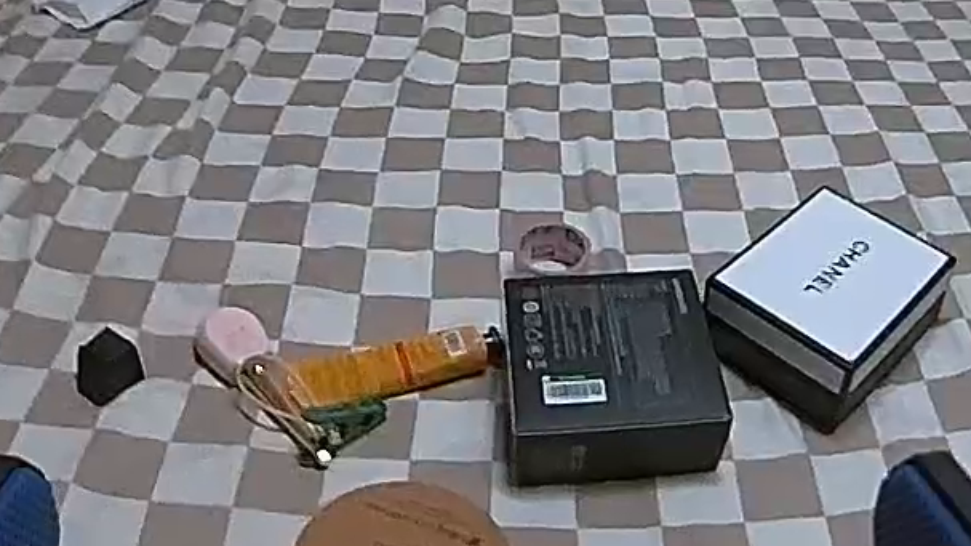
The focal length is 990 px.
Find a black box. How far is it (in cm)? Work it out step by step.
Position in the image: (613, 375)
Edges: (502, 379), (718, 367)
Size in the image = √((718 − 502)² + (379 − 367)²) = 216 px
Real size ≈ 10.3 cm
Distance = focal length × real size ÷ size in the image = 990 × 10.3 ÷ 216 = 47.2 cm
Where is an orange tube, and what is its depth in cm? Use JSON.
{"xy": [397, 362], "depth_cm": 50.0}
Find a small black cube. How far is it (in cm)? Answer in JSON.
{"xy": [109, 362], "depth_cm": 46.9}
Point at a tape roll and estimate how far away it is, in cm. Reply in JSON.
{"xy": [557, 244], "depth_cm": 55.7}
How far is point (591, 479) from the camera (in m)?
0.450
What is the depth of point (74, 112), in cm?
67.2
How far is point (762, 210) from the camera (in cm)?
60.1
